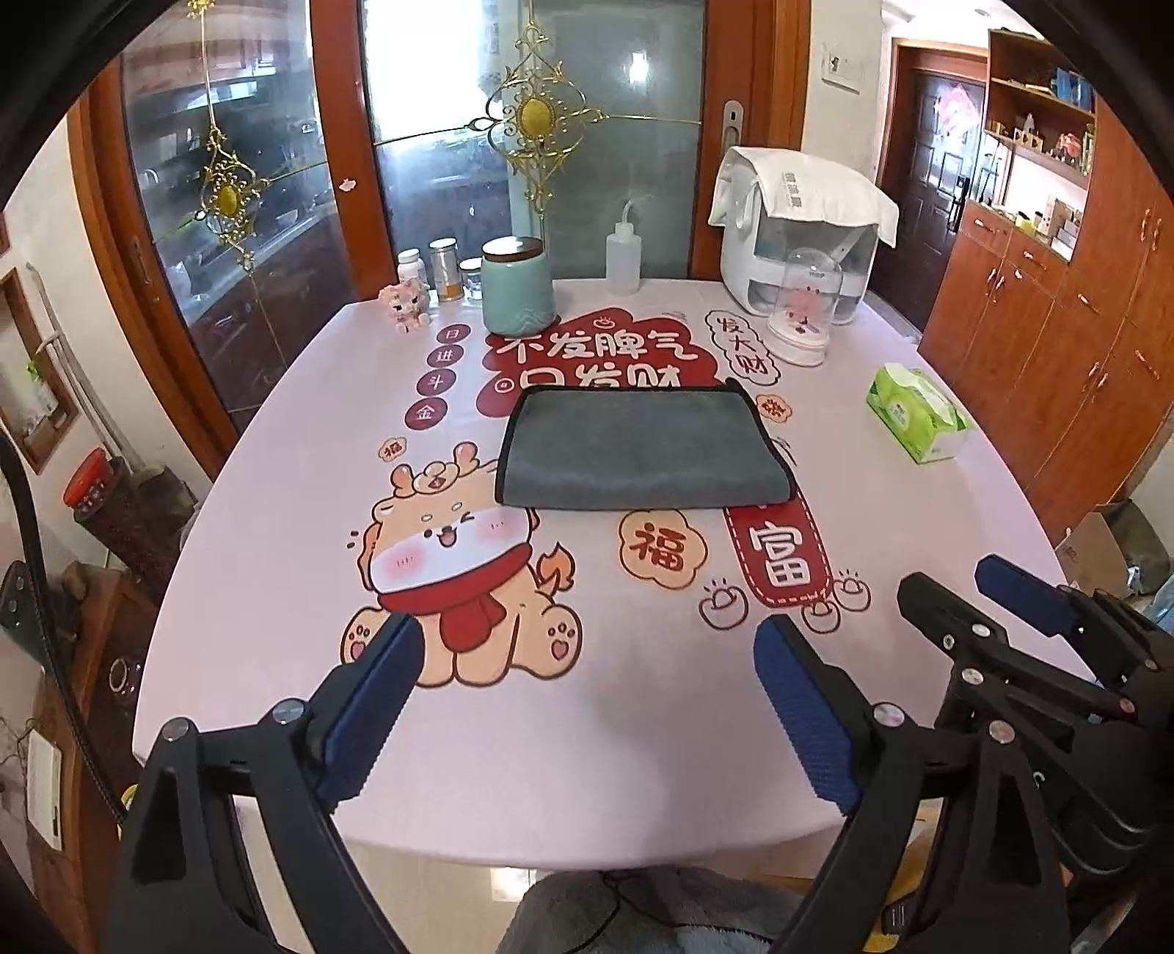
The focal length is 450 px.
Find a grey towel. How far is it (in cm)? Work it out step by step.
Pixel: (637, 450)
Edge pixels: (500, 452), (773, 442)
Apparent size = sqrt((773 - 500)**2 + (452 - 442)**2) = 273 px
Physical size ~ 29.8 cm
Distance = focal length * physical size / apparent size = 450 * 29.8 / 273 = 49.1 cm
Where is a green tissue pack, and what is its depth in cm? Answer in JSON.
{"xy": [917, 414], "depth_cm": 45.4}
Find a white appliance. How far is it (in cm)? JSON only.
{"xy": [799, 235], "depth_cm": 59.2}
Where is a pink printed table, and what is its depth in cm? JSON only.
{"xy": [242, 528], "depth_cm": 42.3}
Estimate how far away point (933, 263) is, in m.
2.006
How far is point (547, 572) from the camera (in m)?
0.390
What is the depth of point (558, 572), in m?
0.390
